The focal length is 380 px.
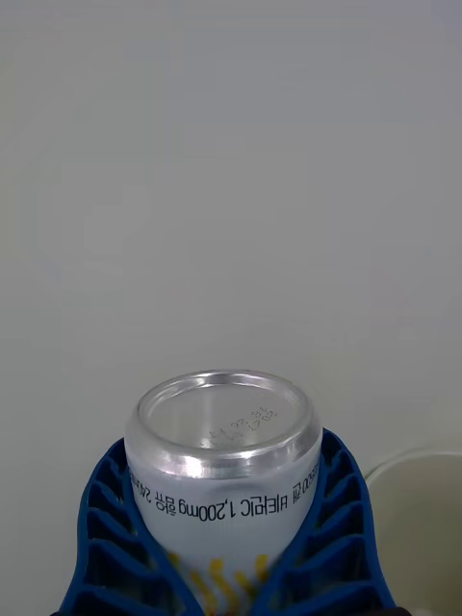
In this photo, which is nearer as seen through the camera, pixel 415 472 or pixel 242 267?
pixel 242 267

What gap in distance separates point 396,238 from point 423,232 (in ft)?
0.10

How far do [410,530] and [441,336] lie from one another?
21.7 cm

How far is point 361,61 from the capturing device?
29.9cm

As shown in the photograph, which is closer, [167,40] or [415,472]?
[167,40]

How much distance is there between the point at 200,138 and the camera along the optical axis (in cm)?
27.2

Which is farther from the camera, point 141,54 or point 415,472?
point 415,472

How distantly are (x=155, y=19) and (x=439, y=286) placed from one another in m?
0.31

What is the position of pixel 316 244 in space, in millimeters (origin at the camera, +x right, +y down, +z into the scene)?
(68, -51, 298)

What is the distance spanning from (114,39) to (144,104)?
1.78 inches

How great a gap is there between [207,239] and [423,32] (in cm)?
25.4

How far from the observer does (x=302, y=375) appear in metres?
0.31

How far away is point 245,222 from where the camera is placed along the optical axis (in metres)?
0.28

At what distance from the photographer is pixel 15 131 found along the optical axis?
241mm

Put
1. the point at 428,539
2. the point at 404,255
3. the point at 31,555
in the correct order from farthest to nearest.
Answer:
1. the point at 428,539
2. the point at 404,255
3. the point at 31,555

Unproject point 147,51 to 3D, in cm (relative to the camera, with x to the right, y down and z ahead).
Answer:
(-5.7, -17.9, 25.9)

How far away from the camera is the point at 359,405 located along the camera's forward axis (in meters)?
0.34

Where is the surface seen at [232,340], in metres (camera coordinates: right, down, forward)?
(0.002, 0.023, 0.288)

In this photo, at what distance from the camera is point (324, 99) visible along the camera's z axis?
0.965 ft

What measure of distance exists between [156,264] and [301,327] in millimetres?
124

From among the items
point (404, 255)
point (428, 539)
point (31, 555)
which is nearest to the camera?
point (31, 555)

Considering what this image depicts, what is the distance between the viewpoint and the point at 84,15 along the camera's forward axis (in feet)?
0.82

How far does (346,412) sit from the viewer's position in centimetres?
33.0
